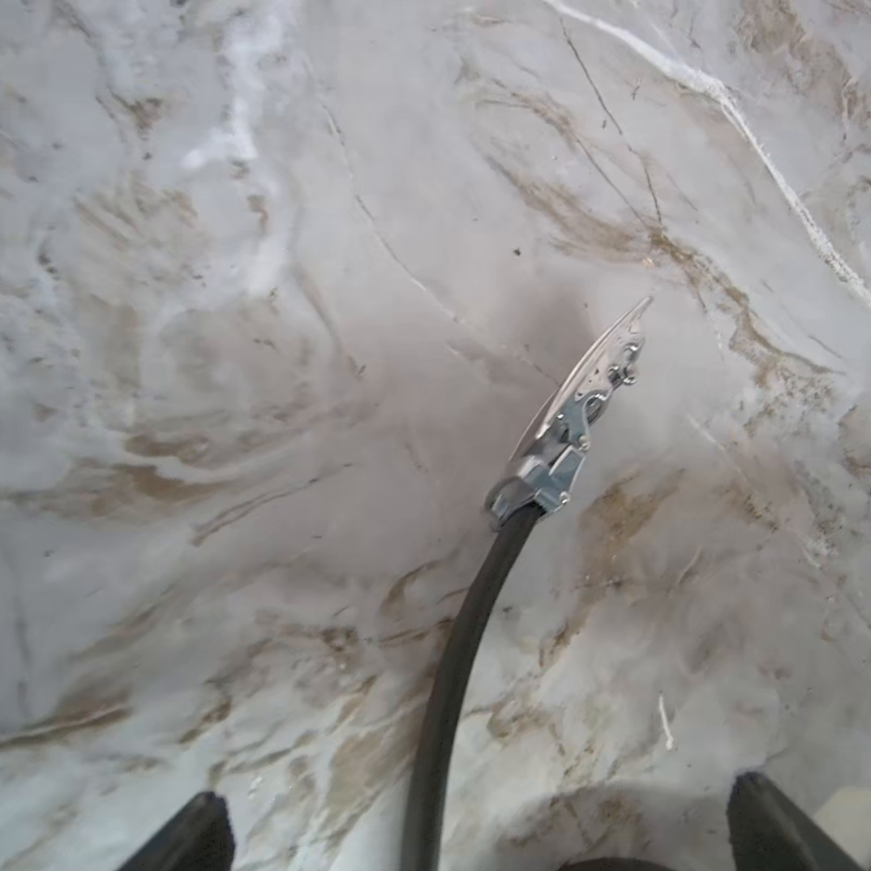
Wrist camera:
**how far ahead along the gripper direction is the strap at (x=444, y=675)
I need it in mm. Format: JSON**
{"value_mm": 72}

